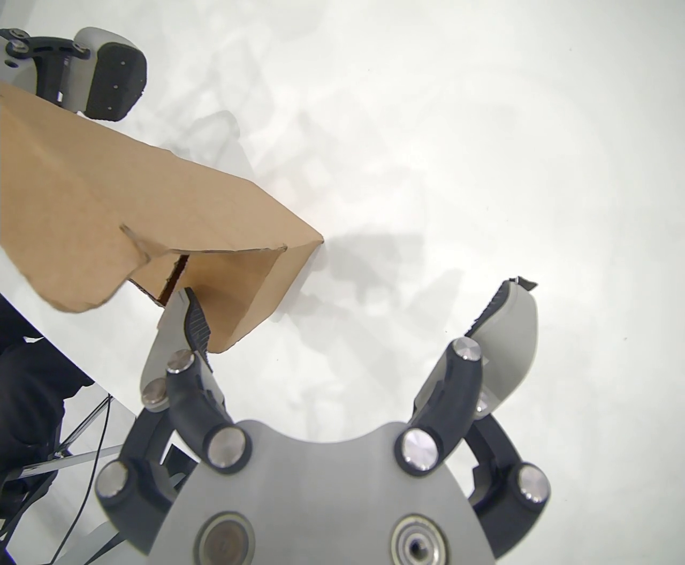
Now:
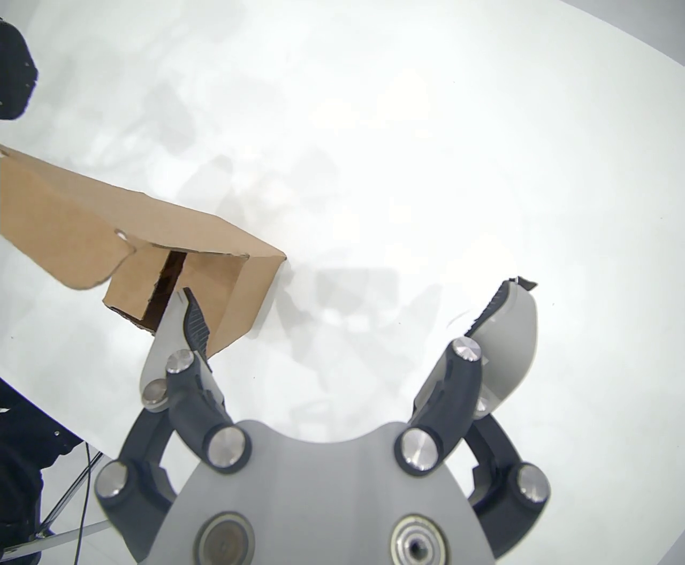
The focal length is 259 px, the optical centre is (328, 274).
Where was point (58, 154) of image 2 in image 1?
hidden
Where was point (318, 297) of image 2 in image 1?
[353, 281]
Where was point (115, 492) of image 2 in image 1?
on the gripper
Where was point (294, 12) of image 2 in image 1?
out of view
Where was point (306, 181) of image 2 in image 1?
[355, 147]
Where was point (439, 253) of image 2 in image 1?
[499, 251]
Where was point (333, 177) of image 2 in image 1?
[388, 146]
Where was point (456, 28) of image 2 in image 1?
out of view
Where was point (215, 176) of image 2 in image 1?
[249, 130]
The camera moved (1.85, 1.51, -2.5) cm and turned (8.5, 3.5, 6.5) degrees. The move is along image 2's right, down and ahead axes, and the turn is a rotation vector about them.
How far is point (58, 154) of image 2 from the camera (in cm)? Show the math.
Match in image 1: hidden, so can't triangulate
Estimated depth ≈ 26.3 cm
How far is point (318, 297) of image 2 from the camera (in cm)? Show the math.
Match in image 1: (353, 281)
Lens distortion: small
Corrected for the turn = (353, 281) rotated by (-8.5, -3.5, -6.5) degrees = (340, 318)
Shift in x = 340 − 318 = 22 px
Pixels from centre = 340 − 328 = 12 px
Depth = (focal length × move right − pixels from centre × move ahead) / shift = (259 × 1.85 − 12 × (-2.5)) / 22 = (479.15 − (-30)) / 22 = 509.15 / 22 = 23.1 cm
